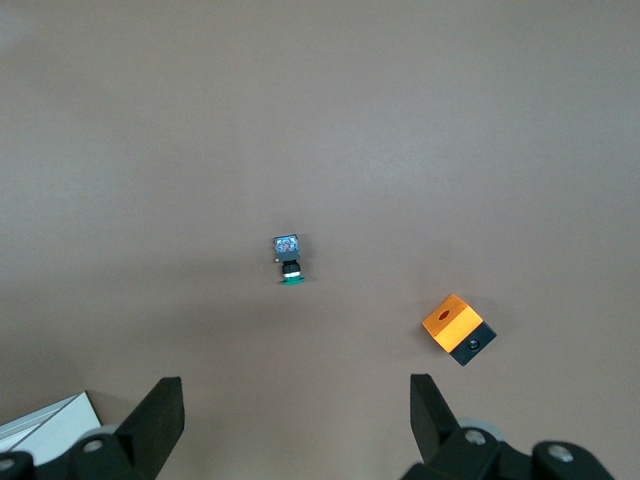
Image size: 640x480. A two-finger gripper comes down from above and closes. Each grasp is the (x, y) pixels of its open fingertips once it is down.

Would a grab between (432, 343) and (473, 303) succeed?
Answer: Yes

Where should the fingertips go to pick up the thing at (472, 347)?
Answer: [[441, 351], [478, 310]]

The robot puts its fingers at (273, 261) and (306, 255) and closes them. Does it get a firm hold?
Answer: Yes

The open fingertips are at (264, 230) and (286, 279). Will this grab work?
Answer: No

